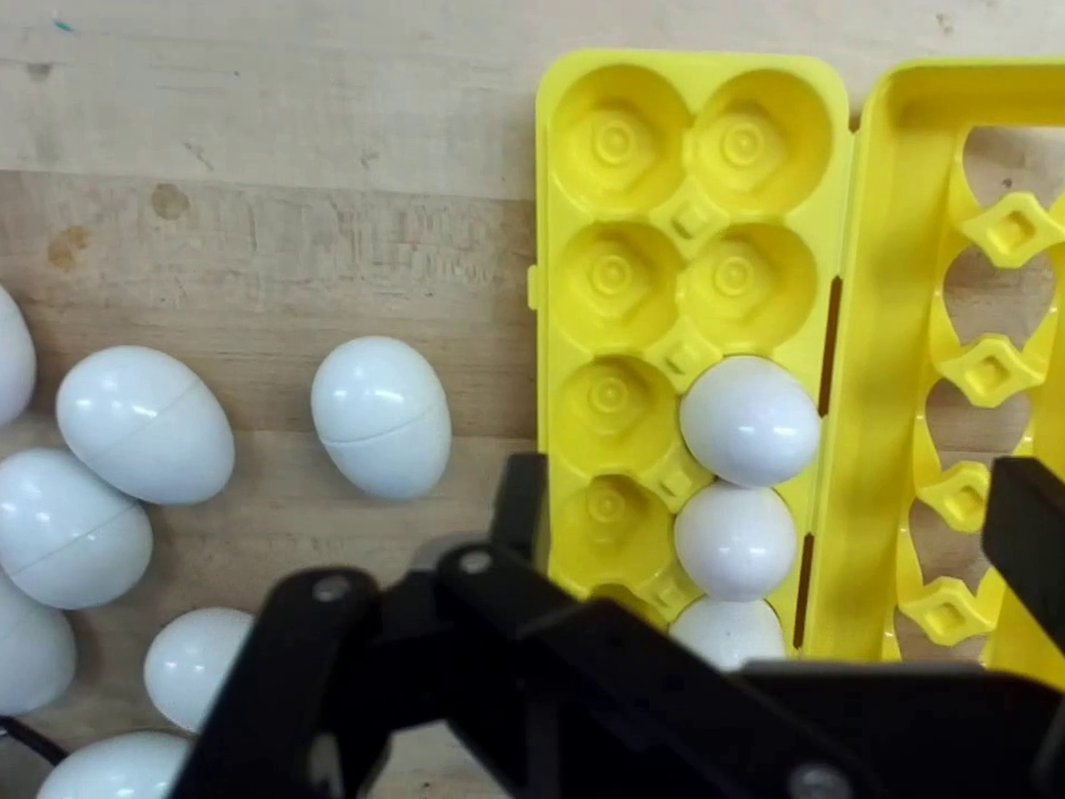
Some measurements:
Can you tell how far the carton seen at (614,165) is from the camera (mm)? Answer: Looks like 291 mm.
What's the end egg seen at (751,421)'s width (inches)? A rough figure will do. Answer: 2 in wide.
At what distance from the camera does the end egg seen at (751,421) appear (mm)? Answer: About 275 mm.
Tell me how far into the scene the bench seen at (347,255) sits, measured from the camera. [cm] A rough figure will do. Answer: It's about 30 cm away.
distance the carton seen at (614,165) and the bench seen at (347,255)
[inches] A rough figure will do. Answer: Estimated: 4 in.
